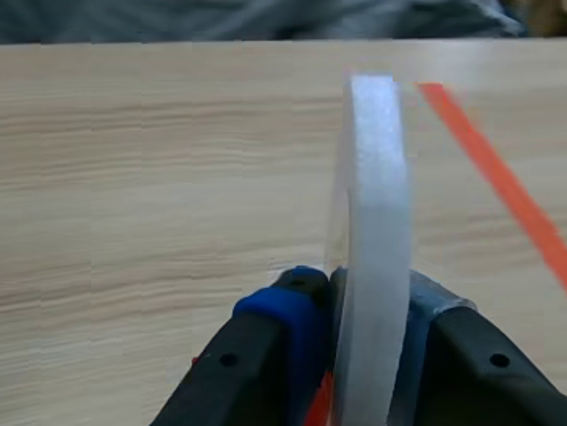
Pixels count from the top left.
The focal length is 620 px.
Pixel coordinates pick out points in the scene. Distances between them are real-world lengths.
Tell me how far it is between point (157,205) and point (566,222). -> 230 mm.
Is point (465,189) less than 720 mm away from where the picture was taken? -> Yes.
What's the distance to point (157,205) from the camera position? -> 321 mm.
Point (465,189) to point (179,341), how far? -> 195 mm.
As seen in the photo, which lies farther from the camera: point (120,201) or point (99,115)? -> Point (99,115).
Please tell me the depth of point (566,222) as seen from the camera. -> 353 mm.
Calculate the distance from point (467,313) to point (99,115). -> 295 mm.
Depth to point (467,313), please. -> 128 mm.
